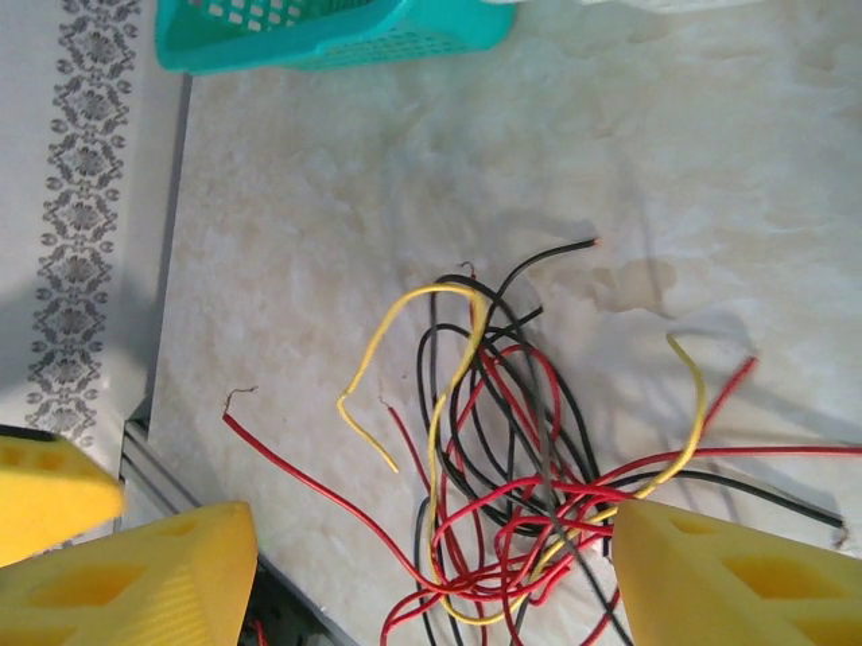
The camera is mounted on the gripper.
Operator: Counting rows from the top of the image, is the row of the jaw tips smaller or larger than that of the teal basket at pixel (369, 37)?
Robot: The row number is larger for the jaw tips.
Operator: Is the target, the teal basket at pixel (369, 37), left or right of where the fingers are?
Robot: Left, I think.
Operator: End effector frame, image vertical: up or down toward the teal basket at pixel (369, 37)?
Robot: Shift up.
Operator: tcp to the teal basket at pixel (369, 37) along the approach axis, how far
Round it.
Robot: 18 centimetres.
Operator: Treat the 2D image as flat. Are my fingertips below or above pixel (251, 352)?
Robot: In the 2D image, the fingertips are below pixel (251, 352).
